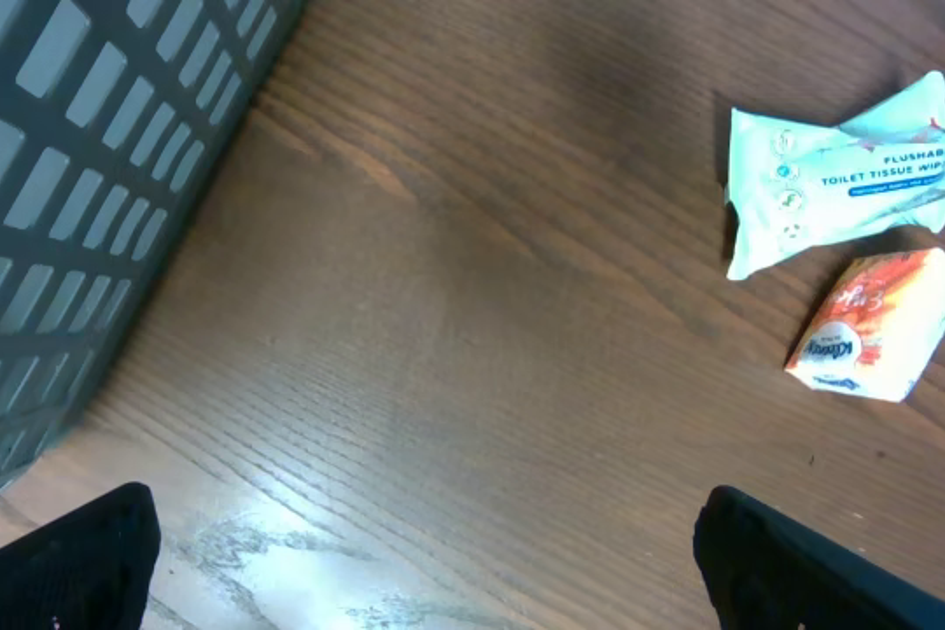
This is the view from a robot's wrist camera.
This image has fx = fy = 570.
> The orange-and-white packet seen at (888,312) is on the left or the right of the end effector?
right
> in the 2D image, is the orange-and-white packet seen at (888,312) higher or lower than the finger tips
higher
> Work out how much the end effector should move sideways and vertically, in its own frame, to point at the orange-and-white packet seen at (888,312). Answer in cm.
right 21.9 centimetres, down 4.3 centimetres
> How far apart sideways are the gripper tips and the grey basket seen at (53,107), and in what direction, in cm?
left 10.7 centimetres
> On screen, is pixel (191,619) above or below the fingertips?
below
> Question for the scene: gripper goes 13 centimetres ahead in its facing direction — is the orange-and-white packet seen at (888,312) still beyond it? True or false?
true
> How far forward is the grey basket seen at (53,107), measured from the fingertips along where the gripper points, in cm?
10.1 centimetres
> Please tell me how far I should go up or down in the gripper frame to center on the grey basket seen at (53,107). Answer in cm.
up 5.5 centimetres
